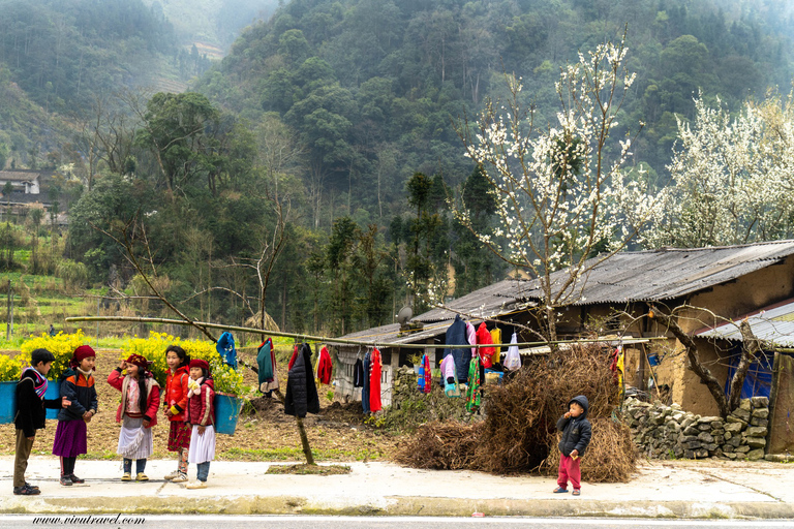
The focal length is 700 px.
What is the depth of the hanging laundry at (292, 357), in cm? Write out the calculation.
Edges: (298, 345), (289, 370)
Actual size ≈ 33.4 cm
Size in pixels = √((298 − 289)² + (370 − 345)²) = 27 px
Depth = focal length × actual size ÷ size in pixels = 700 × 33.4 ÷ 27 = 865.9 cm
